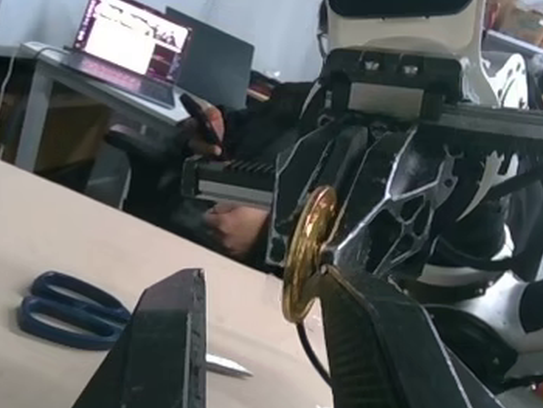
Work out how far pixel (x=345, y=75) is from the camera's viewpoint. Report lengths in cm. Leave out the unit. 19.1
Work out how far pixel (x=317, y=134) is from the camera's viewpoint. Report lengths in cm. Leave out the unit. 18.0
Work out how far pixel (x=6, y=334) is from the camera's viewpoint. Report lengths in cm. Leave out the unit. 34.5
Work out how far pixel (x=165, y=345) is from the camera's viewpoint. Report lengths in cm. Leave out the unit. 7.2
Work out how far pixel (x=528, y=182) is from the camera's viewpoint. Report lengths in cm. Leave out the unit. 23.1
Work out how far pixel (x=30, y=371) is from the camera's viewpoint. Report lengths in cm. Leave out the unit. 32.3
